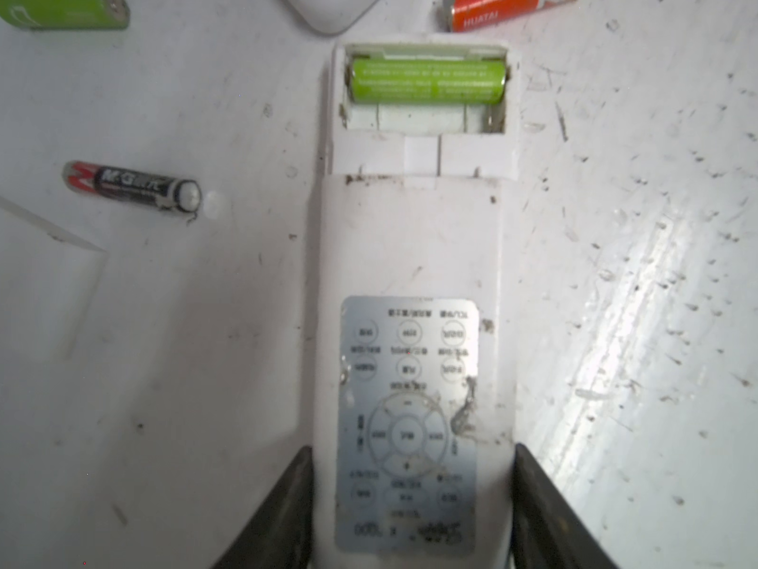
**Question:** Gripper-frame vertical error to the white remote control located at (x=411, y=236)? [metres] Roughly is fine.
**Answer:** It's 0.06 m up in the gripper's frame.

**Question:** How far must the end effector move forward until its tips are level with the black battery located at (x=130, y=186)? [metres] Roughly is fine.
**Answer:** That'd be 0.04 m.

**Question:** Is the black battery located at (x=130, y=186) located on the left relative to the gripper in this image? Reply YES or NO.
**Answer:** YES.

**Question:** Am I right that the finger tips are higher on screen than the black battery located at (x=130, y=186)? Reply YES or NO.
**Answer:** NO.

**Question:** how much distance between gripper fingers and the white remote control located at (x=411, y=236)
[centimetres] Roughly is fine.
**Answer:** 6 cm in a straight line.

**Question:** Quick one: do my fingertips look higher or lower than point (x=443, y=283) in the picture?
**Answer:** The fingertips are lower in the picture.

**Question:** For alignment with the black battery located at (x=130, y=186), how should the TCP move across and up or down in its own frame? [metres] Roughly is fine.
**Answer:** It's 0.09 m left and 0.07 m up.

